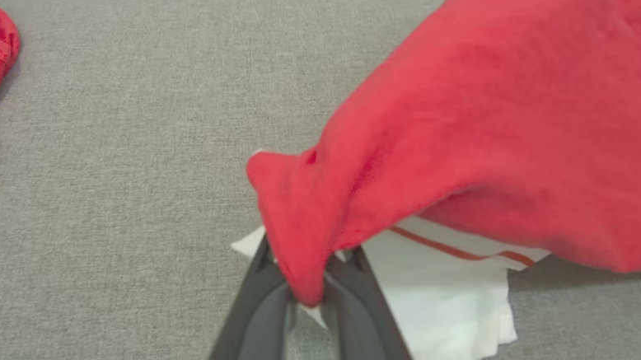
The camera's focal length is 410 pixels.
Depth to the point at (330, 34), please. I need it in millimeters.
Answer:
303 millimeters, roughly.
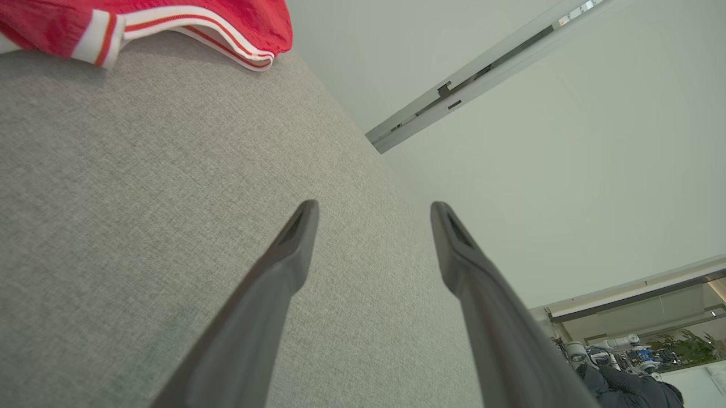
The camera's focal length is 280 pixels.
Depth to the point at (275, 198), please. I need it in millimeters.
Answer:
220 millimeters, roughly.
